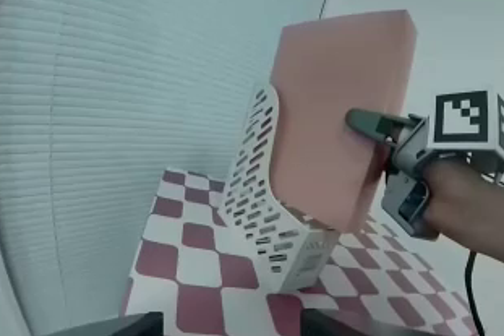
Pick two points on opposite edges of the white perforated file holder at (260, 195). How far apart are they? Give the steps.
Actual span ≈ 31.1 cm
Opposite edges: (241, 136), (303, 288)
Apparent span = √((303 - 241)² + (288 - 136)²) = 164 px
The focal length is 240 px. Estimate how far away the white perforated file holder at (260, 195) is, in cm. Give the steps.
Distance = focal length × actual span / apparent span = 240 × 31.1 / 164 = 45.5 cm
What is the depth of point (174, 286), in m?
0.338
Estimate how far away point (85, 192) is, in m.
0.622
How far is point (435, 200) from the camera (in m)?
0.221
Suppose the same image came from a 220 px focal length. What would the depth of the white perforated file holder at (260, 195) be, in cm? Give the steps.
Distance = focal length × actual span / apparent span = 220 × 31.1 / 164 = 41.7 cm
